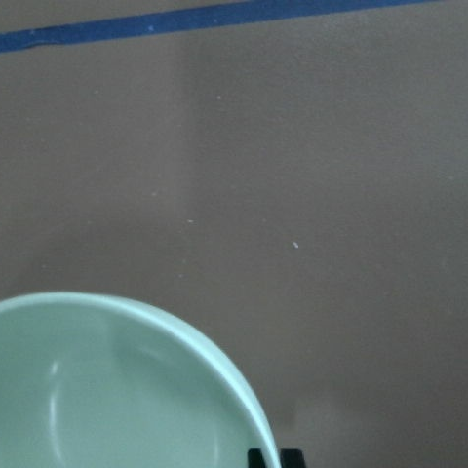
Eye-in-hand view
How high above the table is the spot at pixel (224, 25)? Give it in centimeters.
Its height is 0.0 cm.

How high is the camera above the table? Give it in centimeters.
The camera is at 19.2 cm.

